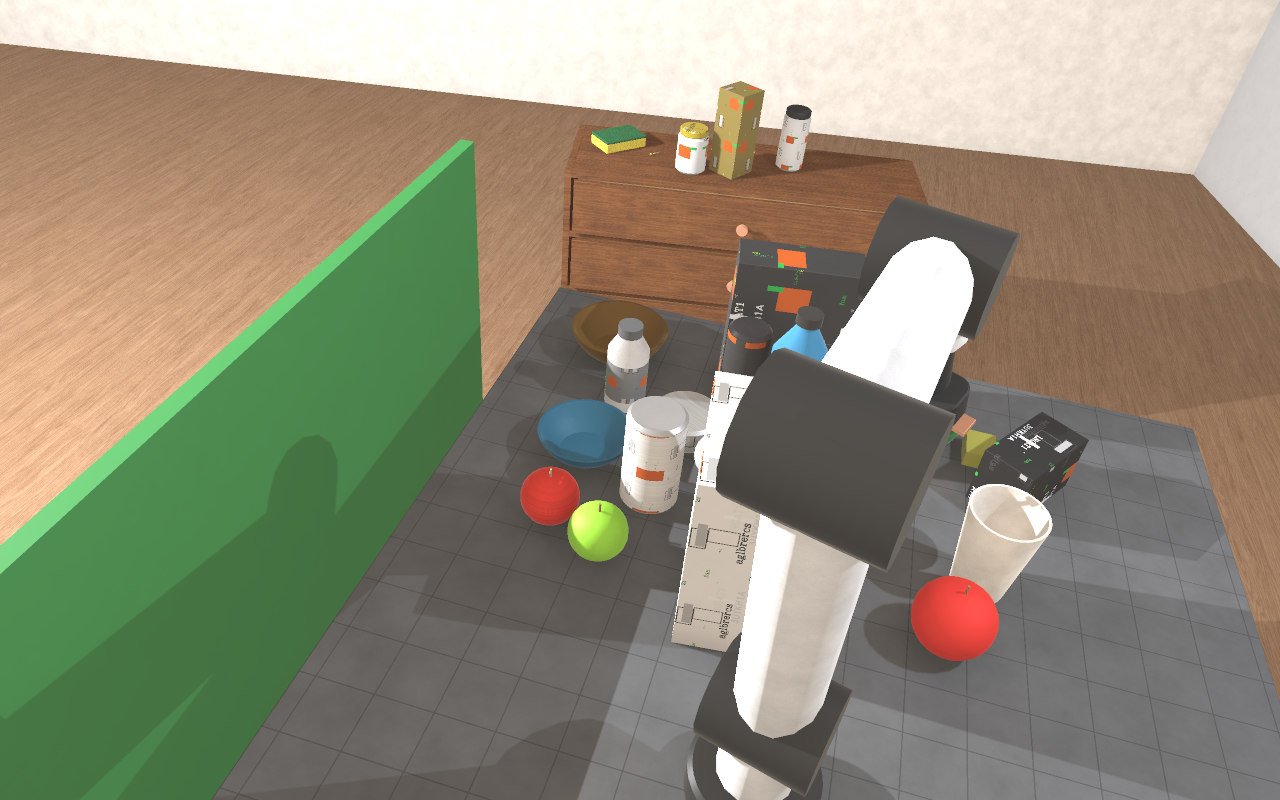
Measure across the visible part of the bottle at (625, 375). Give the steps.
True size ≈ 12.1 cm
Endpoints: (622, 411), (632, 318)
Size in the image = √((632 - 622)² + (411 - 318)²) = 94 px
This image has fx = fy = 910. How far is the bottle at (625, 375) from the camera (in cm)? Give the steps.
Depth = focal length × true size / size in the image = 910 × 12.1 / 94 = 117.1 cm
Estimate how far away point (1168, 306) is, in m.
3.321
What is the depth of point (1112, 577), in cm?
99.4
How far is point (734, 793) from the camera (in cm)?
72.5
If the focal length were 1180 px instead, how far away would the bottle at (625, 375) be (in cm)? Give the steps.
Depth = focal length × true size / size in the image = 1180 × 12.1 / 94 = 151.9 cm
